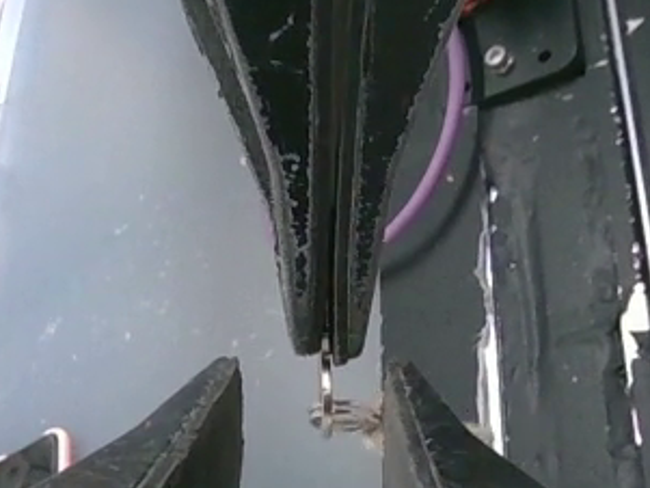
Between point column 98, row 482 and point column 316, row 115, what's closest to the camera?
Point column 98, row 482
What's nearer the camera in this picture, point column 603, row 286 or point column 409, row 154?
Point column 603, row 286
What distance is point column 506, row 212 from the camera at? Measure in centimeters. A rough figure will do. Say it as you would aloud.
Thirty-seven centimetres
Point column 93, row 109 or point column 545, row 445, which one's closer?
Point column 545, row 445
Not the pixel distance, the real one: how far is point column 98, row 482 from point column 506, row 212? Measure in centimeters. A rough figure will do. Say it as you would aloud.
Thirty centimetres
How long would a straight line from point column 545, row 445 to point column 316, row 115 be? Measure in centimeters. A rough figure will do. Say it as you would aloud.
Twenty-three centimetres
